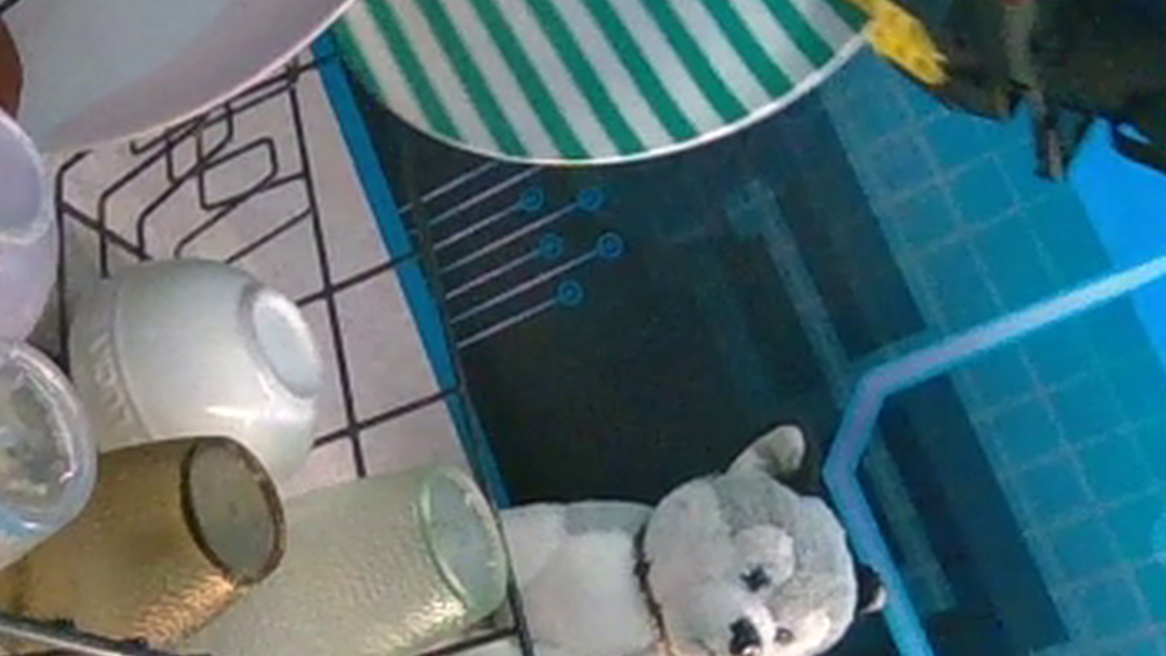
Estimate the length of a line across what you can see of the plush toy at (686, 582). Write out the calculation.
Real size ≈ 17.5 cm
Edges: (528, 631), (844, 535)
Apparent size = √((844 - 528)² + (631 - 535)²) = 330 px
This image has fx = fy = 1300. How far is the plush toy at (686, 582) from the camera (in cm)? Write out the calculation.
Depth = focal length · real size / apparent size = 1300 · 17.5 / 330 = 68.9 cm
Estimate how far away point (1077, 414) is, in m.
0.771
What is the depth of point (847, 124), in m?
0.832
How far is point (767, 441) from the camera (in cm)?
68.7
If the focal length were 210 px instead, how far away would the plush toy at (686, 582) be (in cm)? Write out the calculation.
Depth = focal length · real size / apparent size = 210 · 17.5 / 330 = 11.1 cm
